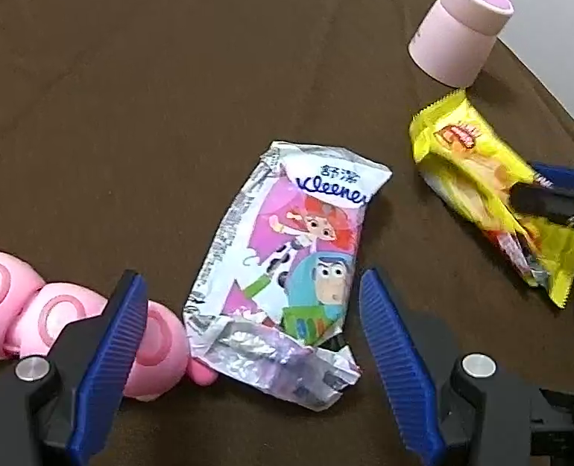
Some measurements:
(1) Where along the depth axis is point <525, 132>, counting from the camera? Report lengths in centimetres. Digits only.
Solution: 28.7
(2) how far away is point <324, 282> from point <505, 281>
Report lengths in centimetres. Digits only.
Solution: 10.9
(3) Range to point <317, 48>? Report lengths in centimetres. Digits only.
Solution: 26.5
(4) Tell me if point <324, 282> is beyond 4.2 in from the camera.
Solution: Yes
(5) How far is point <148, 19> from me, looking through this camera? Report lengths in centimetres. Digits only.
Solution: 23.5
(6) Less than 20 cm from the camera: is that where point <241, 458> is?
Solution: Yes
